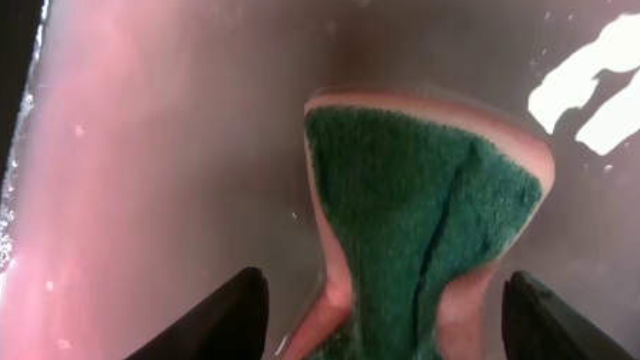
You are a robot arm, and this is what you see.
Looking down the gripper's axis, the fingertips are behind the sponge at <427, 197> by 0.5 centimeters.
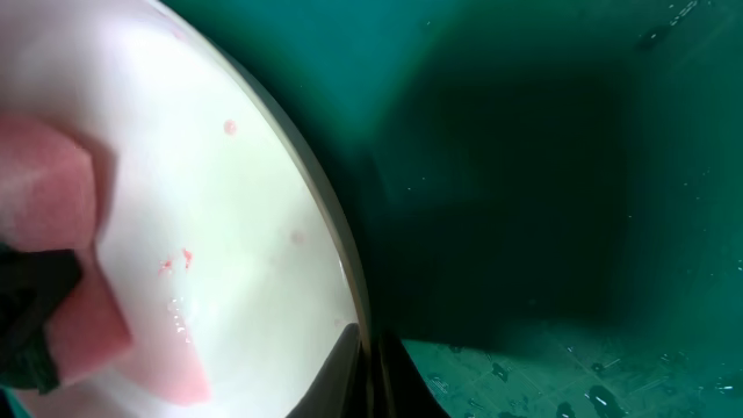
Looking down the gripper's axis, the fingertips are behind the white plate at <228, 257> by 2.1 centimeters.
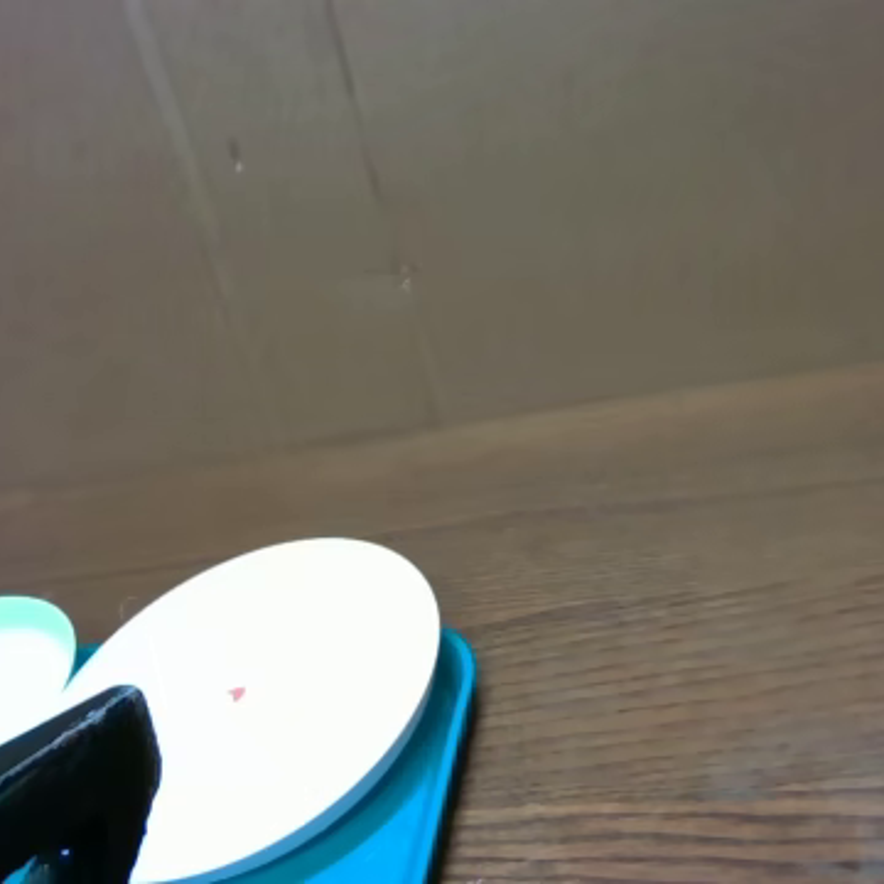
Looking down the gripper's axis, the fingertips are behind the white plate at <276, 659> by 23.4 centimeters.
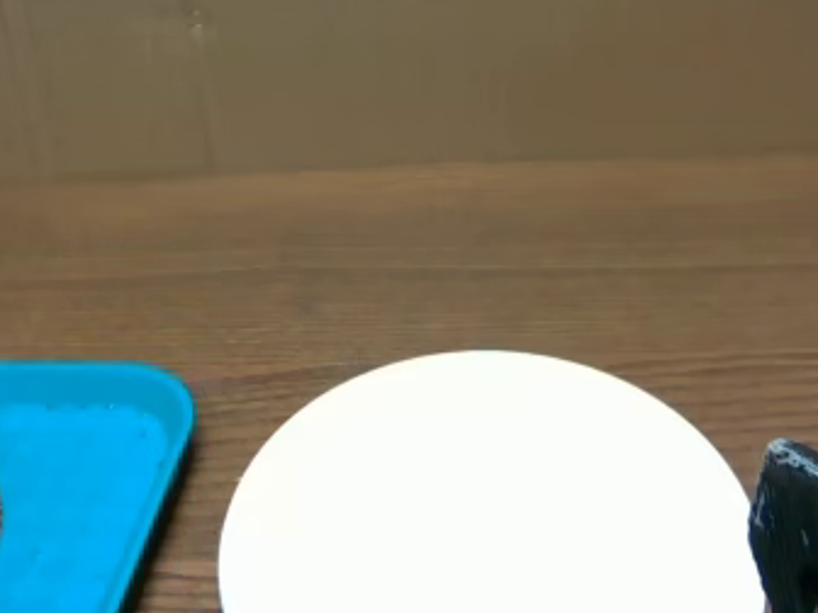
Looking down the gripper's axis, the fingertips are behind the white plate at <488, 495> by 16.2 centimeters.
